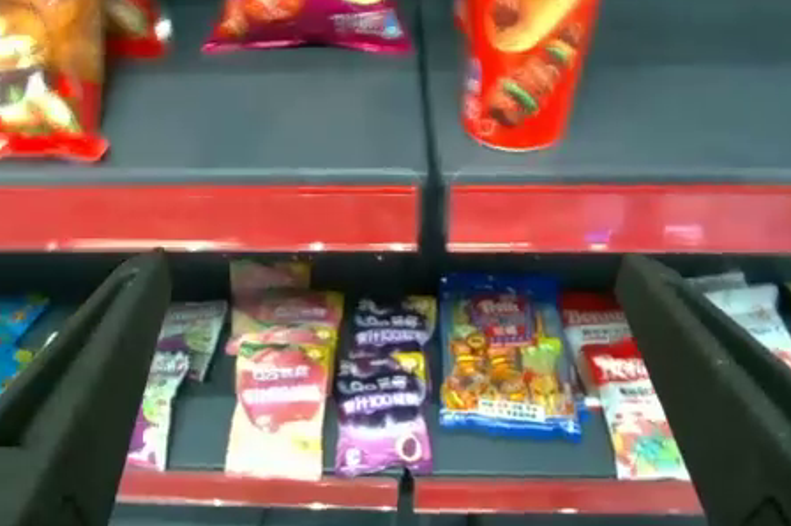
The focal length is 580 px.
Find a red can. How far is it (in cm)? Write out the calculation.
Location: (534, 6)
Edge pixels: (469, 59), (584, 61)
Size in pixels = √((584 − 469)² + (61 − 59)²) = 115 px
Physical size ≈ 6.5 cm
Distance from the camera = focal length × physical size / size in pixels = 580 × 6.5 / 115 = 32.8 cm
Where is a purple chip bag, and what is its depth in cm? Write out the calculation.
Location: (290, 6)
Edge pixels: (223, 11), (396, 11)
Size in pixels = 396 − 223 = 173 px
Physical size ≈ 13.7 cm
Distance from the camera = focal length × physical size / size in pixels = 580 × 13.7 / 173 = 45.9 cm
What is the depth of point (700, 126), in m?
0.368
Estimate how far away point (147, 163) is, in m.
0.359
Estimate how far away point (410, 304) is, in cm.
78.1
